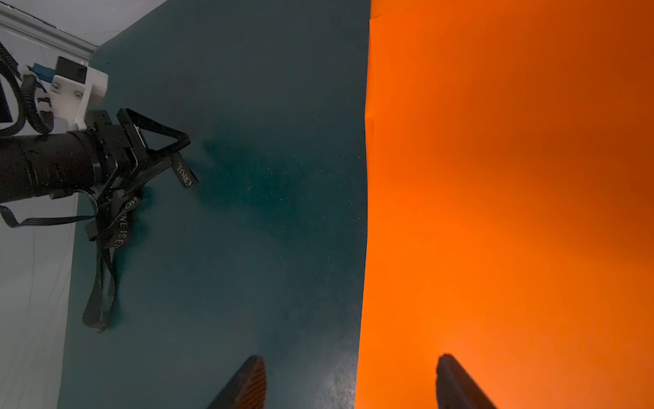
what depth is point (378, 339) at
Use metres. Close to 0.225 m.
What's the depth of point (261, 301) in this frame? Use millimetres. That's 323 mm.
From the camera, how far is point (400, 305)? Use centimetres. Maybe 21.6 cm.
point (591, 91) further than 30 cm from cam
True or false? false
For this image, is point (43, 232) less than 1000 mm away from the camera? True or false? true
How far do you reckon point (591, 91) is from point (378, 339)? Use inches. The distance is about 8.3 in.
